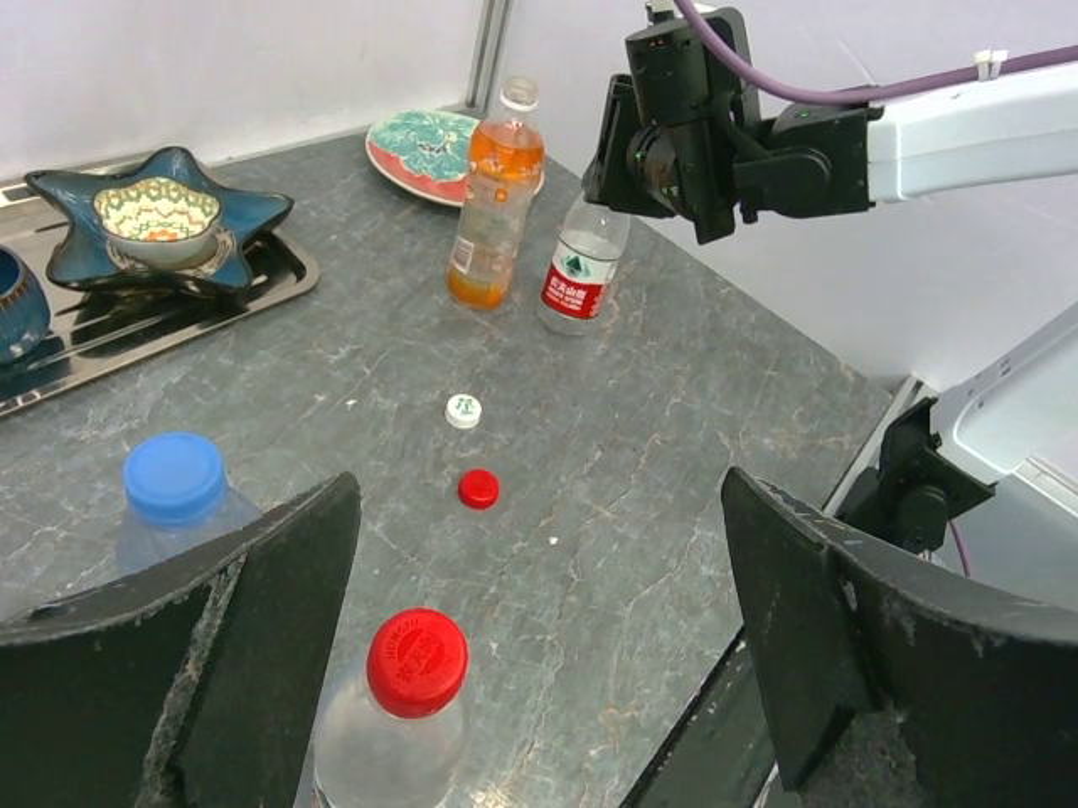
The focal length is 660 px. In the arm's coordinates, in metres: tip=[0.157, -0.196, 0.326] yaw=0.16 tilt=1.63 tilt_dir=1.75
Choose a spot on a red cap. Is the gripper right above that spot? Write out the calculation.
Red cap: pixel (416, 660)
Where the gripper would land: (472, 650)
Gap right in the image ≈ -0.017 m
Gap up in the image ≈ -0.005 m
Image right, in the arm's axes = (cos(yaw), sin(yaw)) = (cos(0.16), sin(0.16)) = (0.987, 0.159)
Image up, in the arm's axes = (-sin(yaw), cos(yaw)) = (-0.159, 0.987)
Move = gap right × image right + gap up × image up = -0.017 × (0.987, 0.159) + (-0.005) × (-0.159, 0.987) = (-0.016, -0.008) m
Goal = tip + move = (0.157, -0.196) + (-0.016, -0.008) = (0.141, -0.204) m
Length of the move = √((-0.016)² + (-0.008)²) = 0.018 m
Lined up (within 0.02 m)? 0.018 < 0.02, so yes
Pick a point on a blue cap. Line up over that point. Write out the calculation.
Blue cap: pixel (174, 472)
Where the gripper would land: (472, 650)
Gap right in the image ≈ -0.111 m
Gap up in the image ≈ 0.053 m
Image right, in the arm's axes = (cos(yaw), sin(yaw)) = (cos(0.16), sin(0.16)) = (0.987, 0.159)
Image up, in the arm's axes = (-sin(yaw), cos(yaw)) = (-0.159, 0.987)
Move = gap right × image right + gap up × image up = -0.111 × (0.987, 0.159) + 0.053 × (-0.159, 0.987) = (-0.118, 0.035) m
Goal = tip + move = (0.157, -0.196) + (-0.118, 0.035) = (0.039, -0.161) m
Length of the move = √((-0.118)² + 0.035²) = 0.123 m
Lined up before moving (within 0.02 m)? 0.123 ≥ 0.02, so no
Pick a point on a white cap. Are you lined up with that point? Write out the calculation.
White cap: pixel (462, 408)
Where the gripper would land: (472, 650)
Gap right in the image ≈ 0.003 m
Gap up in the image ≈ 0.299 m
Image right, in the arm's axes = (cos(yaw), sin(yaw)) = (cos(0.16), sin(0.16)) = (0.987, 0.159)
Image up, in the arm's axes = (-sin(yaw), cos(yaw)) = (-0.159, 0.987)
Move = gap right × image right + gap up × image up = 0.003 × (0.987, 0.159) + 0.299 × (-0.159, 0.987) = (-0.045, 0.296) m
Goal = tip + move = (0.157, -0.196) + (-0.045, 0.296) = (0.112, 0.100) m
Length of the move = √((-0.045)² + 0.296²) = 0.299 m
Lined up (within 0.02 m)? 0.299 ≥ 0.02, so no
